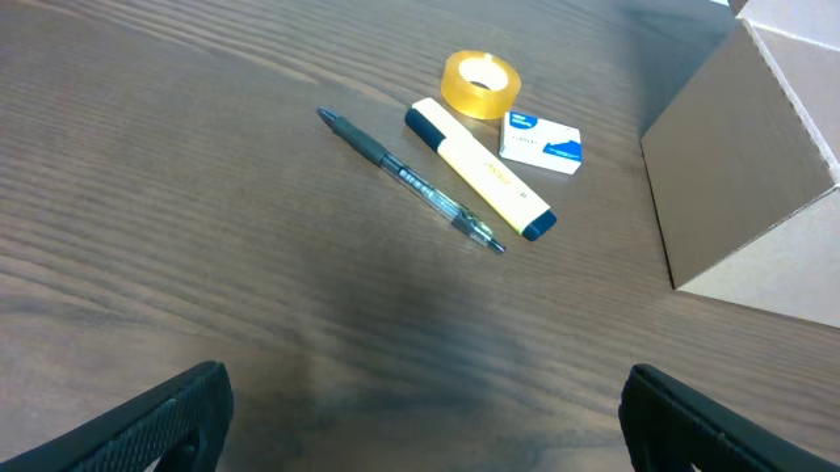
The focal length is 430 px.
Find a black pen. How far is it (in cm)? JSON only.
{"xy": [372, 150], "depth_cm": 25.4}
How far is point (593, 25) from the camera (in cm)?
41.7
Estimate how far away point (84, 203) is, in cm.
20.7
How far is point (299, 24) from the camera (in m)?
0.32
